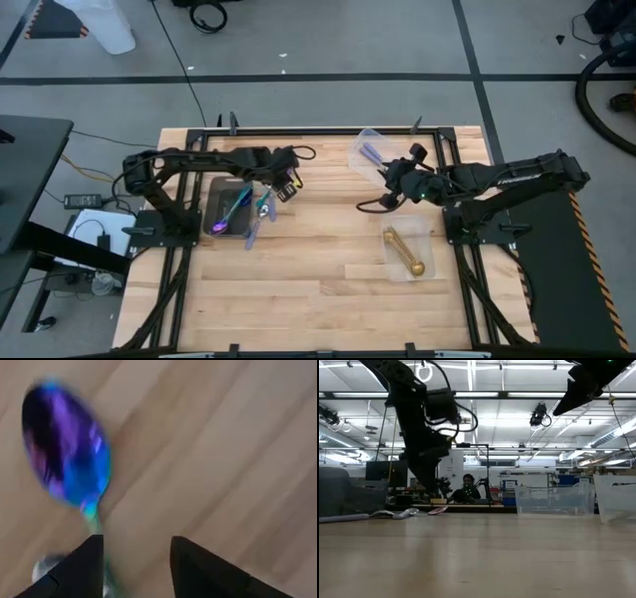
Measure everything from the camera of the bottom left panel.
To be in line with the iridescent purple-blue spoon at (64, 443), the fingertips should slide 1.3 inches to the left.
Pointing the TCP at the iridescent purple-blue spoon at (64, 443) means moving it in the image up.
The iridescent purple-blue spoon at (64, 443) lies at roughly 5.7 inches from the camera.
